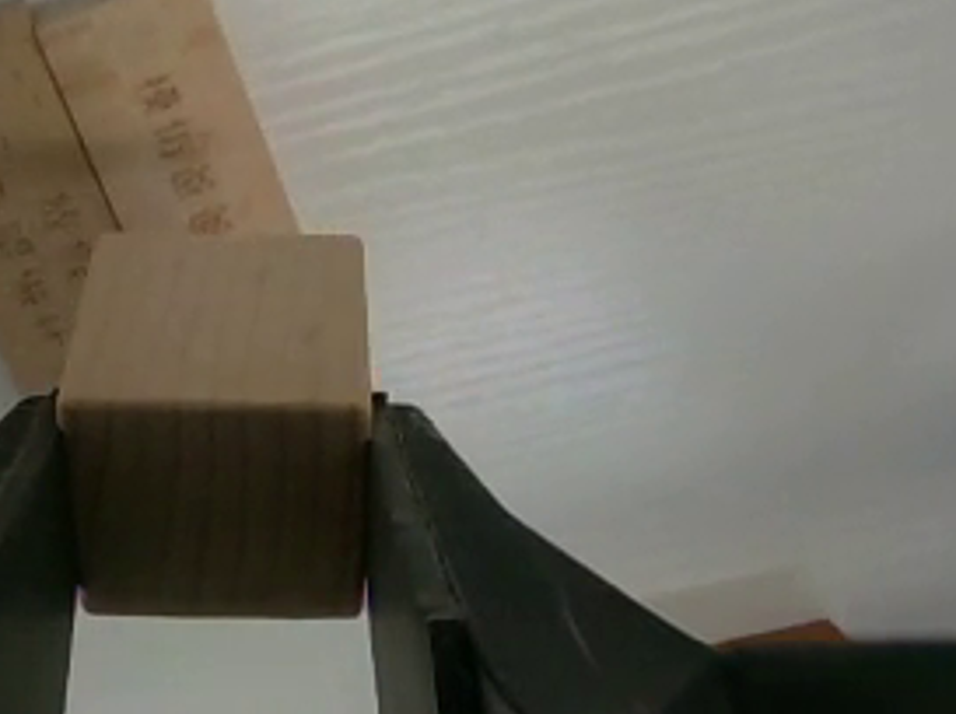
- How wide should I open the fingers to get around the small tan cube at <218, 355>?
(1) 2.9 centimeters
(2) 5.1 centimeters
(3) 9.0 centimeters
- (1)
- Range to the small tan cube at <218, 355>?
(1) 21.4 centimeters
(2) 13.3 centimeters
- (2)
